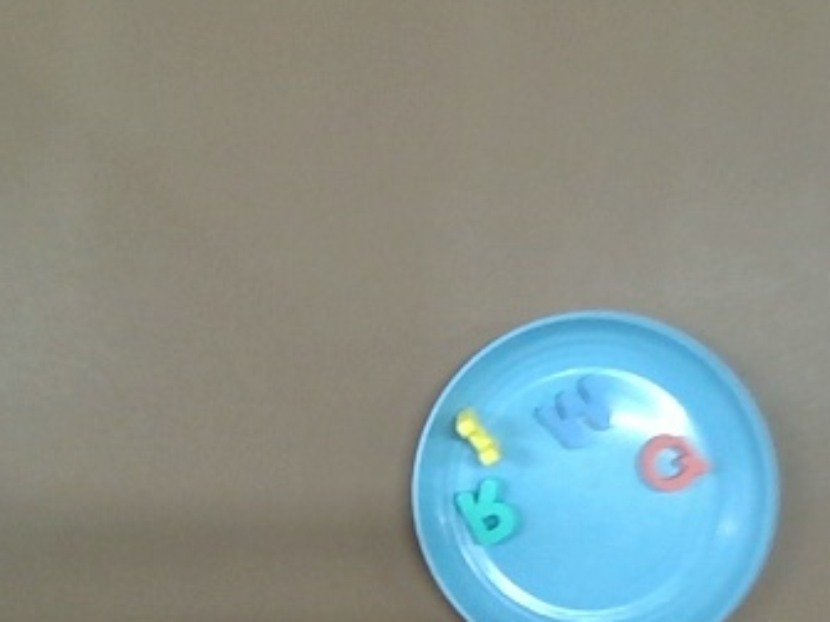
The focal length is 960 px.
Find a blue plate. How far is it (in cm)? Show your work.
Location: (613, 583)
Endpoints: (412, 491), (779, 491)
Size in pixels = 779 - 412 = 367 px
Actual size ≈ 20.0 cm
Distance from the camera = focal length * actual size / size in pixels = 960 * 20.0 / 367 = 52.3 cm
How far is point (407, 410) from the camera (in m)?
0.555
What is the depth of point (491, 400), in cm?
54.3
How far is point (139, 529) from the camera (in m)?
0.566
